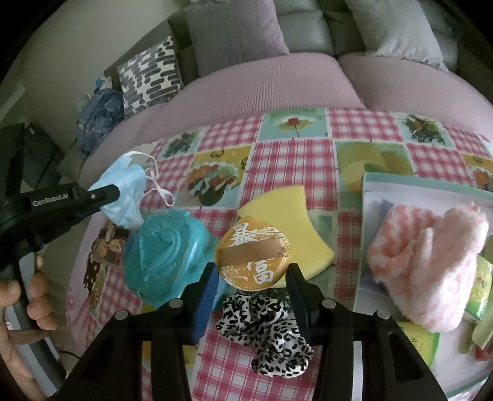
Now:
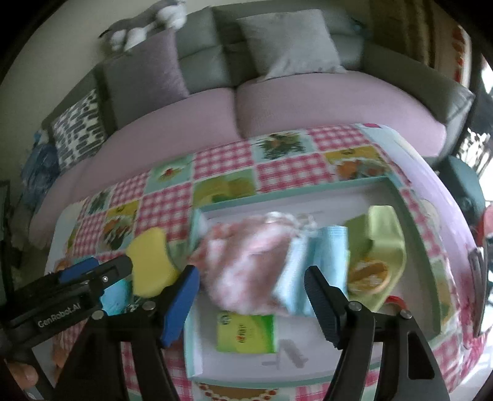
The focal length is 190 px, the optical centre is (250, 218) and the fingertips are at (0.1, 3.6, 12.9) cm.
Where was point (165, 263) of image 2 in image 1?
[317, 238]
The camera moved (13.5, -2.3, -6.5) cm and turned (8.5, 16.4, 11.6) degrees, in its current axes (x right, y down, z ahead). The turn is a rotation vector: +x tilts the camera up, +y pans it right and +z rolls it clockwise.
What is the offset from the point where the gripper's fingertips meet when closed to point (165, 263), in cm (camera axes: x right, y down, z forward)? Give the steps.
Same point in image 1: (317, 238)
Lens distortion: too large to triangulate
Depth by eye ≈ 23.7 cm
Right of the camera ≈ -11.7 cm
Down from the camera ≈ 6.2 cm
From the fingertips = (right, down, depth) − fingertips = (-11.7, 6.2, 23.7) − (0.1, 3.6, 12.9) = (-11.8, 2.6, 10.8) cm
Between the fingers? no
